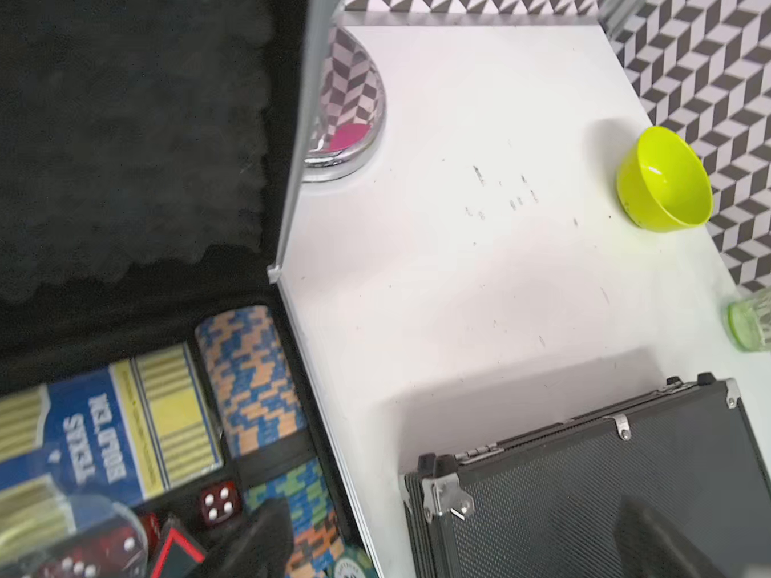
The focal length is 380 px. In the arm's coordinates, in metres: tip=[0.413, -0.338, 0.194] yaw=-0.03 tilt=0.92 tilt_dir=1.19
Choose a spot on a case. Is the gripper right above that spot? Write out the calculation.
Case: at (510, 507)
Spot straight below the gripper: (312, 462)
Offset right in the picture ≈ 0.113 m
Offset up in the picture ≈ -0.024 m
Picture right, in the arm's axes = (cos(yaw), sin(yaw)) = (cos(-0.03), sin(-0.03)) = (1.000, -0.030)
Picture up, in the arm's axes = (-sin(yaw), cos(yaw)) = (0.030, 1.000)
Move = offset right × picture right + offset up × picture up = 0.113 × (1.000, -0.030) + (-0.024) × (0.030, 1.000) = (0.112, -0.027) m
Target = tip + move = (0.413, -0.338) + (0.112, -0.027) = (0.525, -0.365) m
Length of the move = √(0.112² + (-0.027)²) = 0.115 m
Lined up (within 0.02 m)? 0.115 ≥ 0.02, so no
